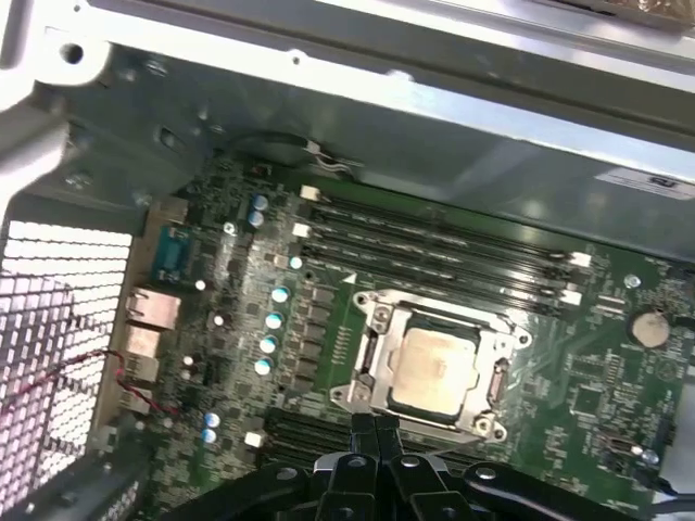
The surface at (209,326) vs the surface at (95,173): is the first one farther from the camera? Yes
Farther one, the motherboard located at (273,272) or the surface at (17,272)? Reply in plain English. I think the motherboard located at (273,272).
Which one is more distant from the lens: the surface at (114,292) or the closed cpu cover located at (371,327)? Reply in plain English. The closed cpu cover located at (371,327), I'd say.
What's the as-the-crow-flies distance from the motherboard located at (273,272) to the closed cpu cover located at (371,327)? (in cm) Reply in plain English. Roughly 6.4 cm in a straight line.
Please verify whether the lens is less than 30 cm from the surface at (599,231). Yes
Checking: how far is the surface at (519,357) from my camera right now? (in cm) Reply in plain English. Depth: 24.3 cm.
